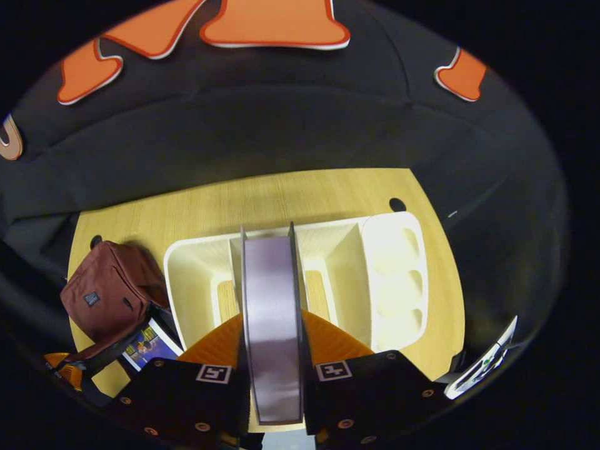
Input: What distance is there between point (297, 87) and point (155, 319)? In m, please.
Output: Around 0.481 m, point to point.
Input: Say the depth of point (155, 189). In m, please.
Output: Estimated at 0.392 m.
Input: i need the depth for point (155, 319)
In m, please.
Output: Its depth is about 0.249 m.
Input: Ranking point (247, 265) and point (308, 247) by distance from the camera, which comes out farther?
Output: Point (308, 247), I'd say.
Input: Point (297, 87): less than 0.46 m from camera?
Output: Yes
